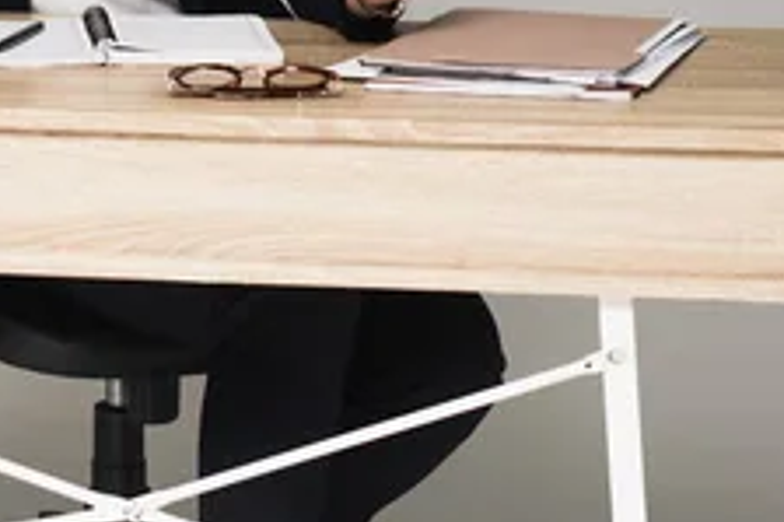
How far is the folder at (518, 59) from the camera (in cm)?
271.5
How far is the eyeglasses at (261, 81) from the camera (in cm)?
261.1
